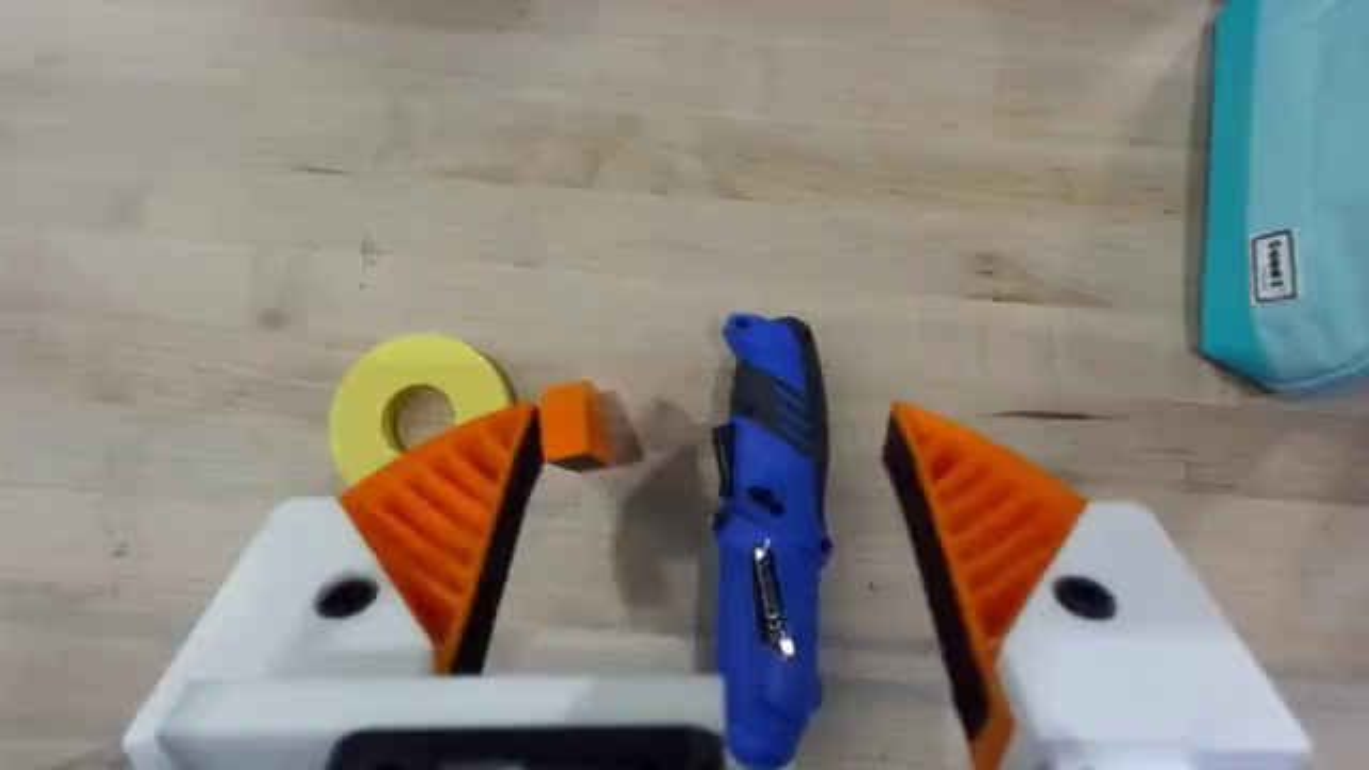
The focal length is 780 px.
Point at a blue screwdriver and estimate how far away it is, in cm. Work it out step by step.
Pixel: (764, 533)
Edges: (715, 542), (831, 542)
Size in pixels = 831 - 715 = 116 px
Physical size ≈ 5.3 cm
Distance = focal length · physical size / size in pixels = 780 · 5.3 / 116 = 35.6 cm
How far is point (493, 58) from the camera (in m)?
0.44
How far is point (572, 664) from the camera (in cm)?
38.1
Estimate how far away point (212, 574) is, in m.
0.39
